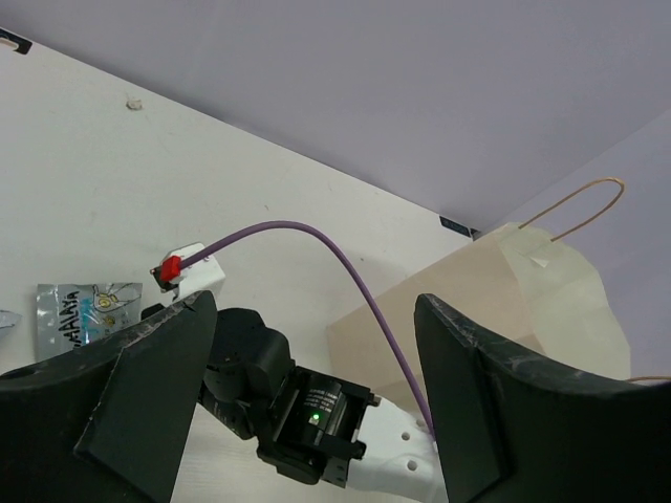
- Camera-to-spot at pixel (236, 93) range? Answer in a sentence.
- The distance from the camera to the spot at pixel (236, 93) is 0.732 m.
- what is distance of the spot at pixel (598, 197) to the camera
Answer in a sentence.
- The spot at pixel (598, 197) appears at a camera distance of 0.888 m.
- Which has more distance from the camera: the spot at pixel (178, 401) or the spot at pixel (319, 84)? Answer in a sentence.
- For the spot at pixel (319, 84) versus the spot at pixel (178, 401), the deeper object is the spot at pixel (319, 84).
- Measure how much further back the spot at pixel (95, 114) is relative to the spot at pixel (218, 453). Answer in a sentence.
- Seen from the camera, the spot at pixel (95, 114) lies further off than the spot at pixel (218, 453) by about 0.140 m.
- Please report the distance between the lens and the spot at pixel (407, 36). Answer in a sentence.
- The spot at pixel (407, 36) is at a depth of 0.663 m.
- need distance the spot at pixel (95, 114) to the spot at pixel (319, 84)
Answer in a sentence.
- The spot at pixel (95, 114) and the spot at pixel (319, 84) are 0.365 m apart.
